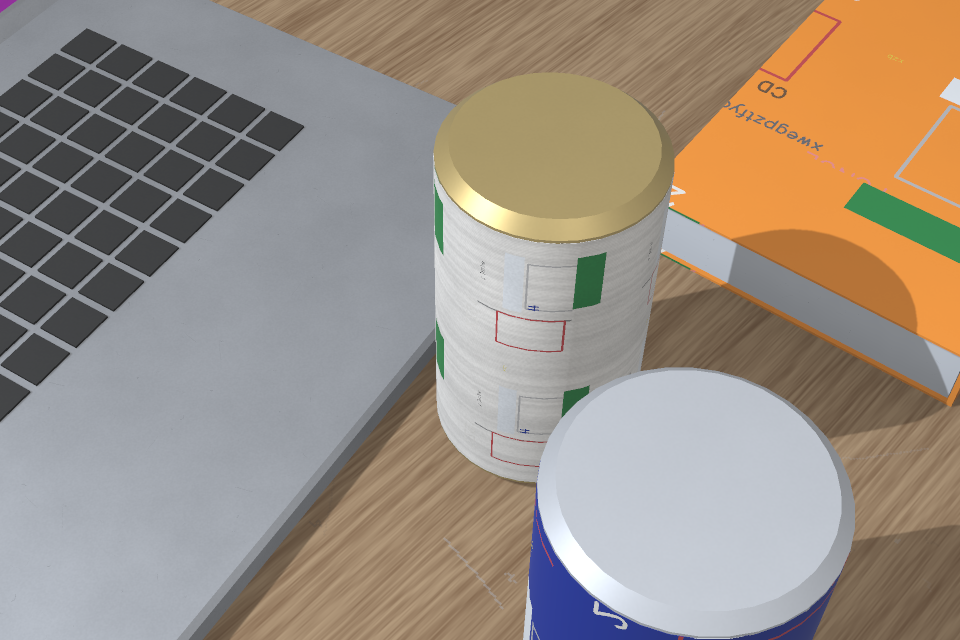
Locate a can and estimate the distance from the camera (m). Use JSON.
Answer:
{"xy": [541, 257], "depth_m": 0.363}

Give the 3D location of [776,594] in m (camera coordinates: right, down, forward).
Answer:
(0.065, 0.060, 0.303)

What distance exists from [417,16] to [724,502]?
34.5 centimetres

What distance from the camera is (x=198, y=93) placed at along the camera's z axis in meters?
0.55

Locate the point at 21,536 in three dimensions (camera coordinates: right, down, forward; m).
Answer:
(-0.139, 0.066, 0.421)

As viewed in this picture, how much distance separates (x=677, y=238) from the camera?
0.51m

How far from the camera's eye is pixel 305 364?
46.5 centimetres

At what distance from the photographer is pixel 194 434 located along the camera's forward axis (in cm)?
44.6

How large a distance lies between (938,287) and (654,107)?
14.8 centimetres

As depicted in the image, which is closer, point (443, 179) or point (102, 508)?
point (443, 179)

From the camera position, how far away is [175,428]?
0.45m

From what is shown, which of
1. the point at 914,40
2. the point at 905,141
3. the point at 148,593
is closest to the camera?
the point at 148,593

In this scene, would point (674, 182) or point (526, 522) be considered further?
point (674, 182)

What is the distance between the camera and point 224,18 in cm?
58.2

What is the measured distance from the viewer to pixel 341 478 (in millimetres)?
451

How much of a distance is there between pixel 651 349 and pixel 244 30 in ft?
0.74

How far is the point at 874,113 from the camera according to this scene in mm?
530

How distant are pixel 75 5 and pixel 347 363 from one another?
229 mm
